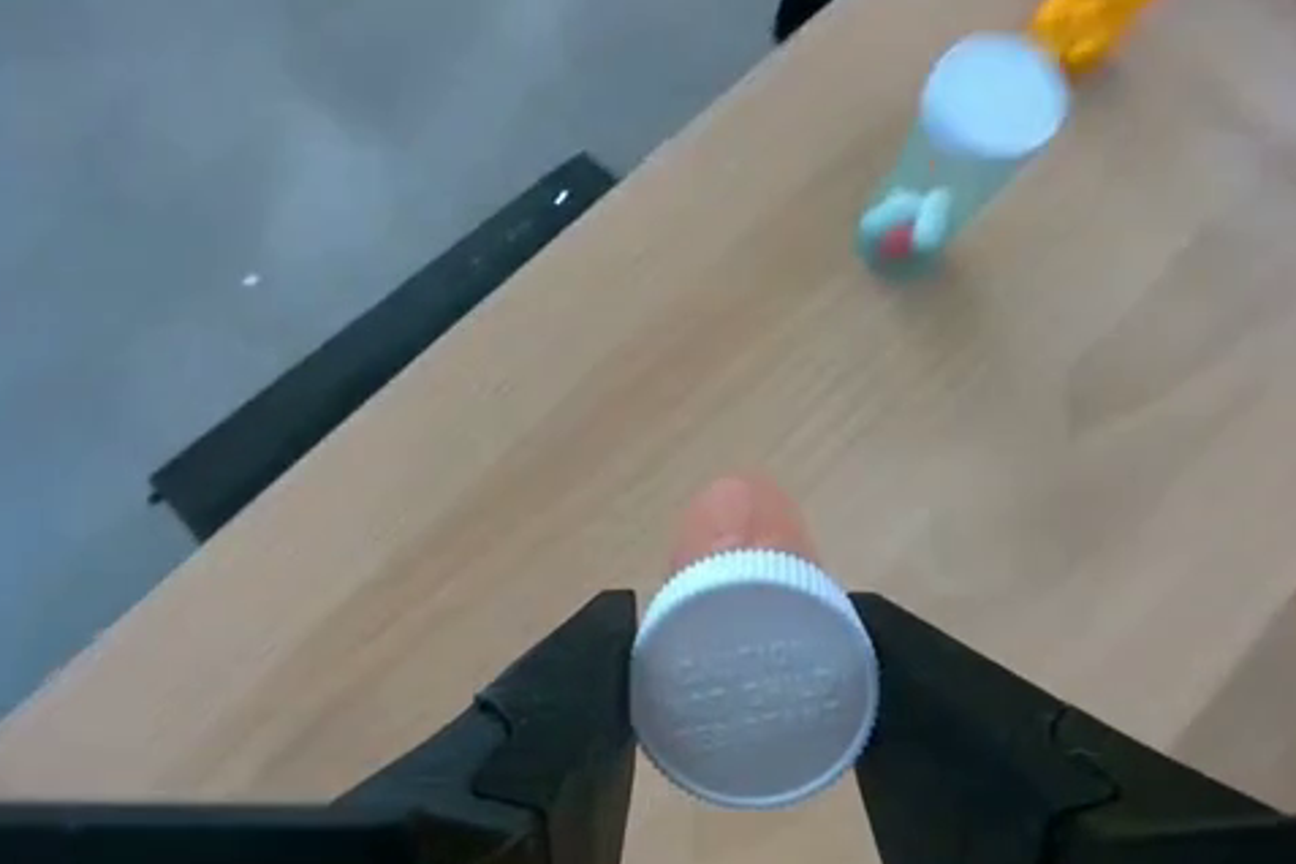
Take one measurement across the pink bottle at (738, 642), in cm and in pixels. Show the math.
True size ≈ 2.3 cm
Endpoints: (637, 642), (870, 642)
Apparent size = 870 - 637 = 233 px
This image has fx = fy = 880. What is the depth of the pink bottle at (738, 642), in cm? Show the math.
Depth = focal length * true size / apparent size = 880 * 2.3 / 233 = 8.7 cm
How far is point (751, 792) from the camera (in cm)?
9.0
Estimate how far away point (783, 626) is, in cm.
8.8
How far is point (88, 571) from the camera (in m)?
1.119
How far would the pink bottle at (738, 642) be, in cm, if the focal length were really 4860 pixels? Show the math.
Depth = focal length * true size / apparent size = 4860 * 2.3 / 233 = 48.0 cm
